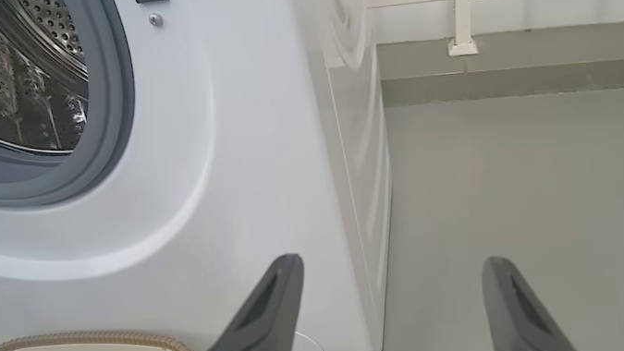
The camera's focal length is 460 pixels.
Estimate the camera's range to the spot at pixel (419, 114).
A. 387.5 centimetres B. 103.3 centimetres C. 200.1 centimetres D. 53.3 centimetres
B

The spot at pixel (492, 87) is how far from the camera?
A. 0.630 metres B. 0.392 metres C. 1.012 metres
C

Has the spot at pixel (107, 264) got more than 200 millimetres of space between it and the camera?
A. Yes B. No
A

